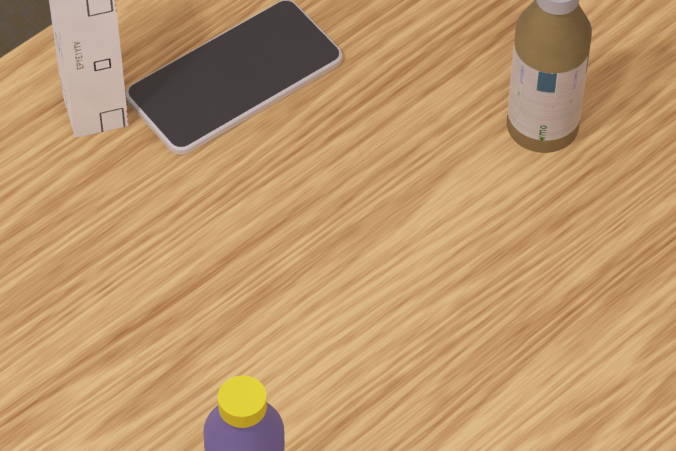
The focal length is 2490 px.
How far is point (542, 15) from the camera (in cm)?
172.1
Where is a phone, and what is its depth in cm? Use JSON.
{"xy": [233, 77], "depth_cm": 185.0}
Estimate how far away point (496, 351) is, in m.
1.720
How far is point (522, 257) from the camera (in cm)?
176.7
